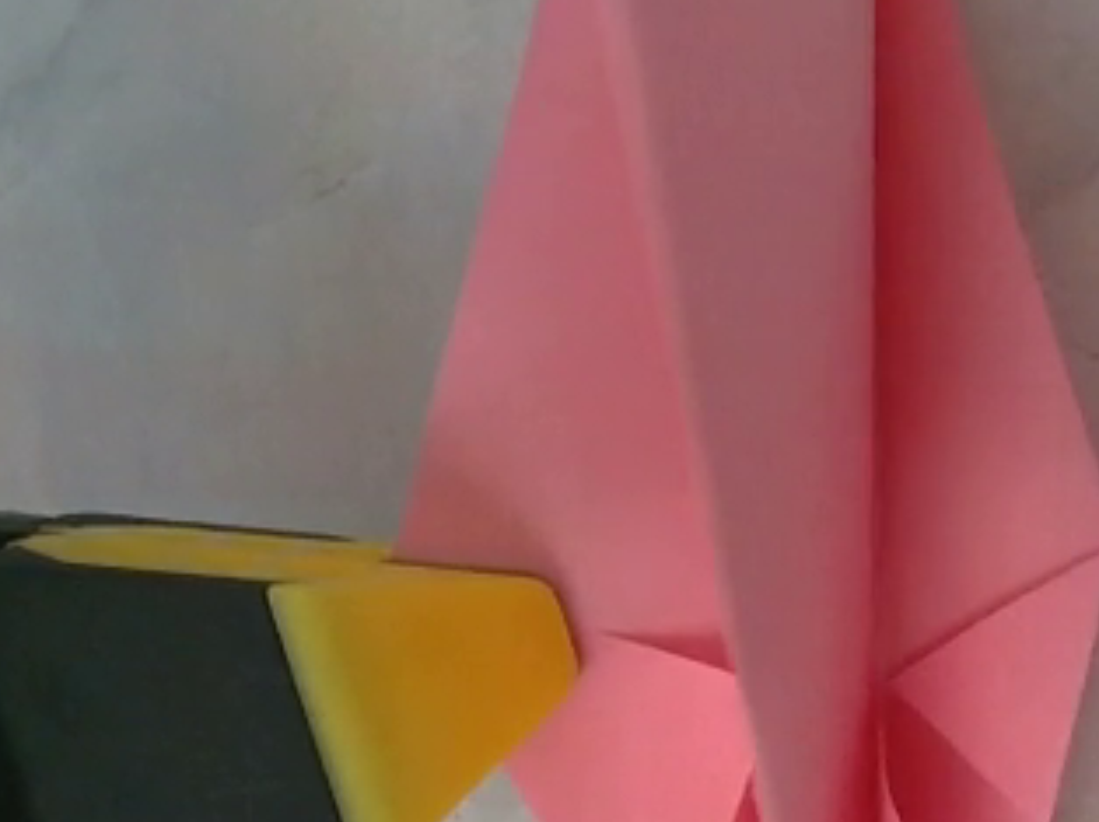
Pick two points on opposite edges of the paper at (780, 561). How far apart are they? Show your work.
Physical size ≈ 8.7 cm
Edge pixels: (422, 475), (1089, 635)
Apparent size = √((1089 - 422)² + (635 - 475)²) = 686 px
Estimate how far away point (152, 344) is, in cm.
26.8
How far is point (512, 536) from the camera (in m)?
0.178
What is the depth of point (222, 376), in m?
0.257
